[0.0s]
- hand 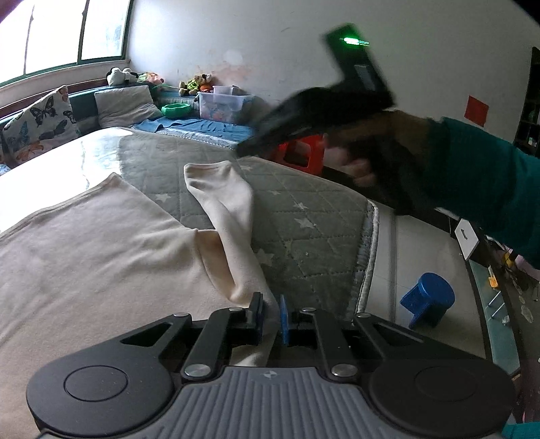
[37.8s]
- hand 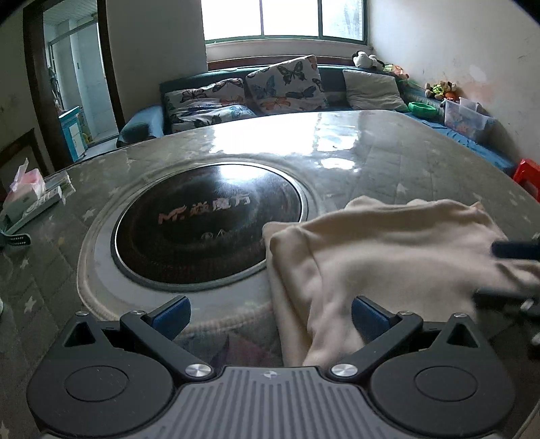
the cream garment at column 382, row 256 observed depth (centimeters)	18
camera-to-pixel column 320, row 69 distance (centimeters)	176
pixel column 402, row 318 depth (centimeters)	9
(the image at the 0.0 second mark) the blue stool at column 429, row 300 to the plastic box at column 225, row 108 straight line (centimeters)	189
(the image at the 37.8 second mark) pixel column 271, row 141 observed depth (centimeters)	42
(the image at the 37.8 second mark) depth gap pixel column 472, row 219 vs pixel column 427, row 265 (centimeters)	4
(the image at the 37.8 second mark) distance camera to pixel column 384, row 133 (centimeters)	46
